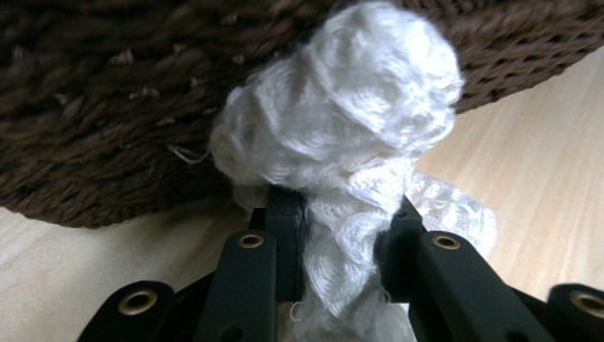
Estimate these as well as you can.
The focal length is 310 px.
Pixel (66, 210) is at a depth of 9.4 centimetres.
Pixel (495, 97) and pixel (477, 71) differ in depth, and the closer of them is pixel (477, 71).
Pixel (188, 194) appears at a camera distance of 11.8 centimetres.
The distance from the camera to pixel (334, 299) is 7.3 centimetres.
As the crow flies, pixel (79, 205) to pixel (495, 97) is 19.0 centimetres.
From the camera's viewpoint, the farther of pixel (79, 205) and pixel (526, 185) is pixel (526, 185).
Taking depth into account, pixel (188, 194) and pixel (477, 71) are 12.1 centimetres apart.
